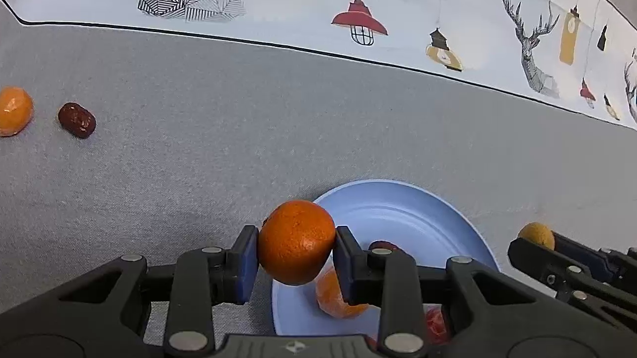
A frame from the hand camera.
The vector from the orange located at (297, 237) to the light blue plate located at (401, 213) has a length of one hundred eighty-five millimetres.
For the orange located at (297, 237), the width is twenty-eight millimetres.
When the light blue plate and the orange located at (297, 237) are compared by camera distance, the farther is the light blue plate.
